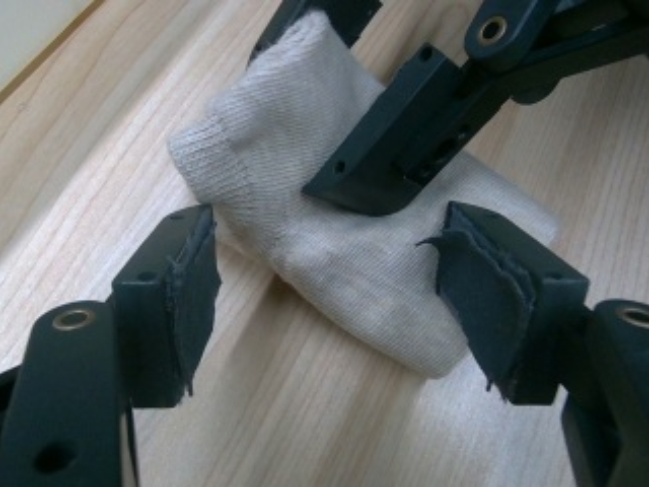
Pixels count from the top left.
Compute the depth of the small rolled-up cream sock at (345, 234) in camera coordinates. Around 9.2 centimeters.
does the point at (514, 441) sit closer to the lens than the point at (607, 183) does yes
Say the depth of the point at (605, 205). The camera is 13.8 centimeters from the point at (605, 205).
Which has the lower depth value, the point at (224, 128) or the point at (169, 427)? Looks like the point at (224, 128).
